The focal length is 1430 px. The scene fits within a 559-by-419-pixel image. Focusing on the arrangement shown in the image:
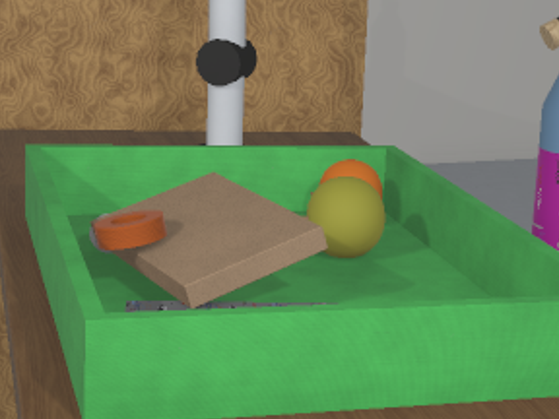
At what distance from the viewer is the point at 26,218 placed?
5.031 ft

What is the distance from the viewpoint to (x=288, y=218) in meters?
1.243

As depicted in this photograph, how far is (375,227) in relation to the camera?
138.4 cm

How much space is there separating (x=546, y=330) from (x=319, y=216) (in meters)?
0.382

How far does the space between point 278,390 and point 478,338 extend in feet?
0.492

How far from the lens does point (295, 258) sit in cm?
120.4

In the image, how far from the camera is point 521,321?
103.8 centimetres

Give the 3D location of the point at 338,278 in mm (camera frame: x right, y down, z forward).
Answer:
(55, 64, 1344)

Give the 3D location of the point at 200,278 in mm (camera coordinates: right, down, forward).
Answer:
(-62, 55, 1171)

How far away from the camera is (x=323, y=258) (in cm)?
141.0

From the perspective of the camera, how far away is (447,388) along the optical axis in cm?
103.7

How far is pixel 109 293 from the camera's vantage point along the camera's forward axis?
4.174 feet

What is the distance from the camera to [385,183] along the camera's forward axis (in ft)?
5.288

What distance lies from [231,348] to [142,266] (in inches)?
10.95

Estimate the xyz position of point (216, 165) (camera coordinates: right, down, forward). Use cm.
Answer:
(-6.7, -4.7, 156.8)
